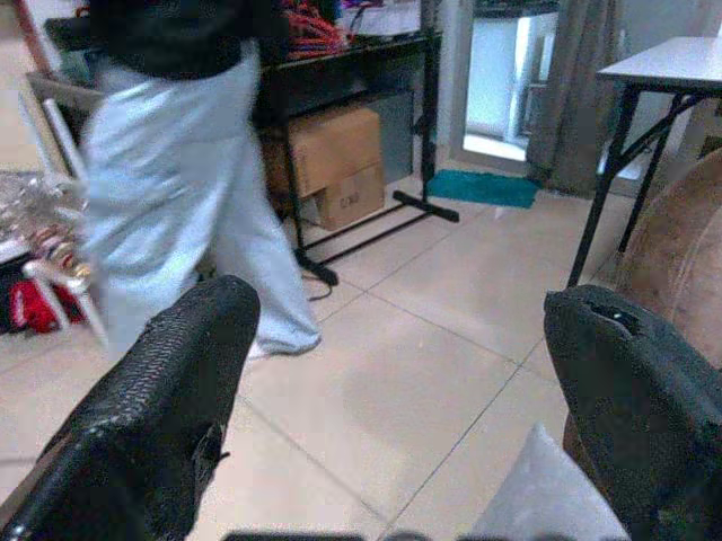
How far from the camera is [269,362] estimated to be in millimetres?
1249

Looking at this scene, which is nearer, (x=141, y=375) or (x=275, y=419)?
(x=141, y=375)

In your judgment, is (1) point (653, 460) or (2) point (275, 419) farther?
(2) point (275, 419)

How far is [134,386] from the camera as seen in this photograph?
0.203 feet

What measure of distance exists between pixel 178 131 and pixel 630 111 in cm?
91.0

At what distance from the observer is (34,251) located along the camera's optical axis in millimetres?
1196

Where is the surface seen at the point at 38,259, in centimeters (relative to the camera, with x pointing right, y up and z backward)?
(-92.6, 2.7, -129.2)

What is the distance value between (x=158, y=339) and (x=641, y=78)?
1.079 metres

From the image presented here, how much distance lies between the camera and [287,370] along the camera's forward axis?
48.09 inches

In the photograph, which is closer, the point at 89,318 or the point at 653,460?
the point at 653,460

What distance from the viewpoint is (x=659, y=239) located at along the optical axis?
61.8 cm

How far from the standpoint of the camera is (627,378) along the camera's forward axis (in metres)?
0.074

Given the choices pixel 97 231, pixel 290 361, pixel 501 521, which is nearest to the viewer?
pixel 501 521

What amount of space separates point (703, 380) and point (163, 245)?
1012 millimetres

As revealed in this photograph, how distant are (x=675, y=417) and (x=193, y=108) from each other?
94.5 cm

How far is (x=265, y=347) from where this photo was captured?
1.276 m

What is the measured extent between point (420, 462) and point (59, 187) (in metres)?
1.236

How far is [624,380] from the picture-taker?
0.246 feet

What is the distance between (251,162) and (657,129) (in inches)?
36.48

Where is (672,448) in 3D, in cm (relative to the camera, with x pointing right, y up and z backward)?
(4.3, -2.5, -6.4)

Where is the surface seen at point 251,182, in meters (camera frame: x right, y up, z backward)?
(-0.273, 0.206, -1.086)

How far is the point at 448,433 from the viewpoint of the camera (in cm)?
104.0

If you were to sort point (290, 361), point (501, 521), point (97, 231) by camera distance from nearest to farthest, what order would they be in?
point (501, 521)
point (97, 231)
point (290, 361)
